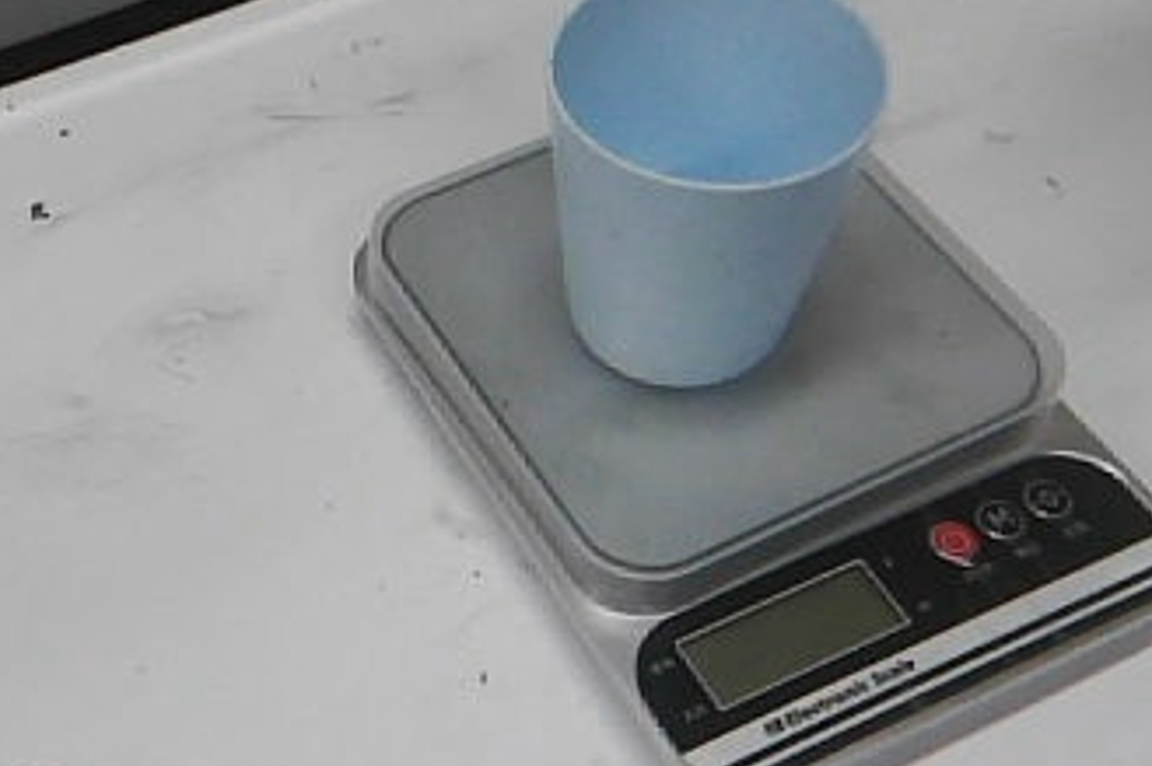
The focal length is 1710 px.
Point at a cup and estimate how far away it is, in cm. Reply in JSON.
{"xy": [712, 99], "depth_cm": 42.5}
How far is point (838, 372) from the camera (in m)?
0.44
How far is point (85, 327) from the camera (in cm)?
50.8
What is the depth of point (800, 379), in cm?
43.9
